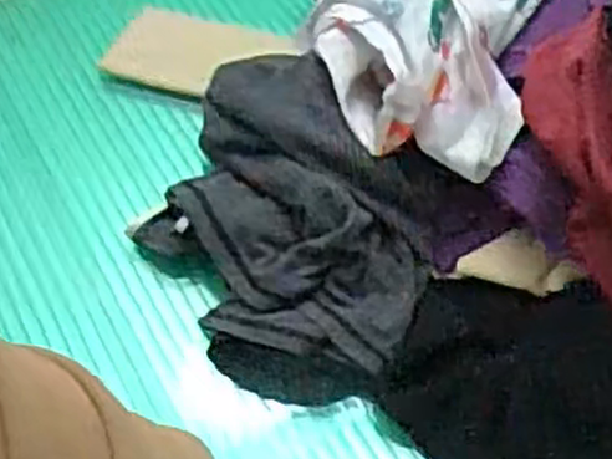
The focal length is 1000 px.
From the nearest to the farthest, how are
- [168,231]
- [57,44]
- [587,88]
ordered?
[587,88]
[168,231]
[57,44]

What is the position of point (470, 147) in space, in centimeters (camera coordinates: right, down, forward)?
(10.1, -5.0, 61.4)

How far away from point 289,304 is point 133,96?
0.22 meters

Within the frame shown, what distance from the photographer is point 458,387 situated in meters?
0.58

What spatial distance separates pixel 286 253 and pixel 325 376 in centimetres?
8.4

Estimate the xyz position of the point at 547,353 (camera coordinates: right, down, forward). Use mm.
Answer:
(142, 73, 574)

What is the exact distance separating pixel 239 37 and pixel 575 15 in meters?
0.26

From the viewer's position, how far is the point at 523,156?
60.3 centimetres

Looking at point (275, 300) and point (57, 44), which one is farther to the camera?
point (57, 44)

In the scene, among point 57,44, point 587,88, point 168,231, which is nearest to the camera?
point 587,88

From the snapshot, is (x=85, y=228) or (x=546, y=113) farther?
(x=85, y=228)

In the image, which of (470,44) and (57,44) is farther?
(57,44)

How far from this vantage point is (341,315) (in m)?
0.61

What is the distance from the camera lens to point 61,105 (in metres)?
0.74

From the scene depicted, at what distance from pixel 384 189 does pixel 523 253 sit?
0.323ft

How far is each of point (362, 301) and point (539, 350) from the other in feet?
0.37

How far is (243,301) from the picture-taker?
0.62m

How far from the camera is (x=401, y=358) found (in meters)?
0.60

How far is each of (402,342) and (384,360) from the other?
0.050 ft

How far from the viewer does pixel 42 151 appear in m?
0.72

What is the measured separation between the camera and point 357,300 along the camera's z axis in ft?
2.02

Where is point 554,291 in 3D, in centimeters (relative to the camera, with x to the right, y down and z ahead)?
(15.2, 3.8, 60.4)

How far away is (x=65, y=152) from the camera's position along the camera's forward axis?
0.72 m
